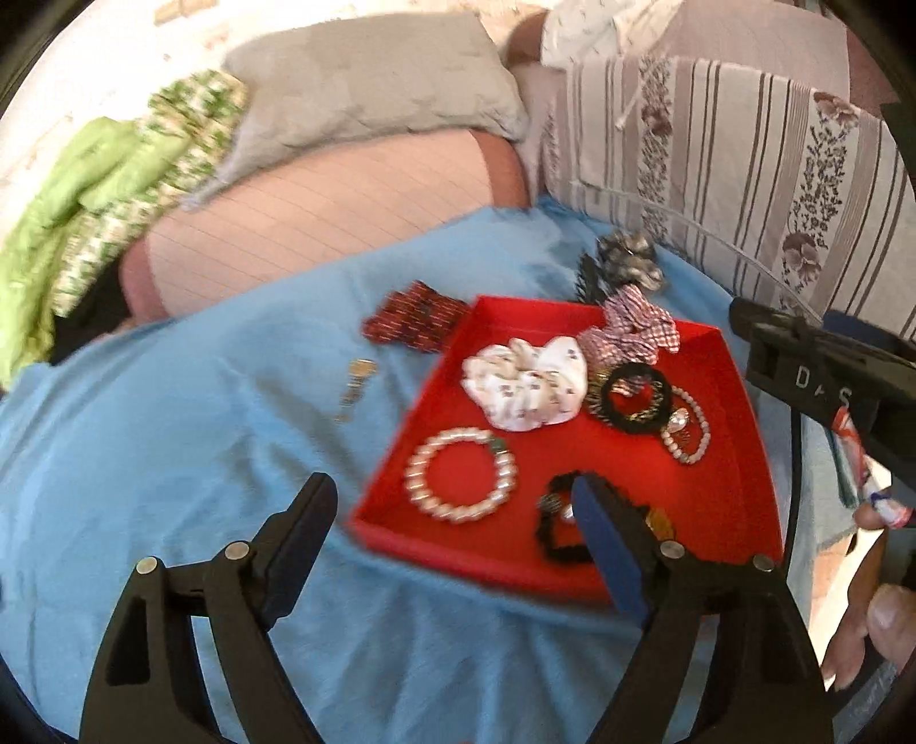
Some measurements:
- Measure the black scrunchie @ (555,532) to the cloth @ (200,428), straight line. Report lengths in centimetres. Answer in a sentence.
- The real-world distance between the black scrunchie @ (555,532) and the cloth @ (200,428) is approximately 30.7 cm.
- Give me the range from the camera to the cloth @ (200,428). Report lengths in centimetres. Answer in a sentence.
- Along the camera's viewing axis, the cloth @ (200,428) is 26.2 cm out.
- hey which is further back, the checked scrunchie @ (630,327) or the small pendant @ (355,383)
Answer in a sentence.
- Measured from the camera, the farther of the checked scrunchie @ (630,327) and the small pendant @ (355,383) is the small pendant.
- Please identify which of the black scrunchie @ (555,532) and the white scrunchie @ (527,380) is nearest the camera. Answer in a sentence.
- From the camera's viewpoint, the closer of the black scrunchie @ (555,532) and the white scrunchie @ (527,380) is the black scrunchie.
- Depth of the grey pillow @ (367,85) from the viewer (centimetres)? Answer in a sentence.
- The camera is separated from the grey pillow @ (367,85) by 43.8 cm.
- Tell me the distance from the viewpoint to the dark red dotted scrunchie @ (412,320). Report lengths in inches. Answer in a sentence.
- Measured from the camera, the dark red dotted scrunchie @ (412,320) is 12.5 in away.
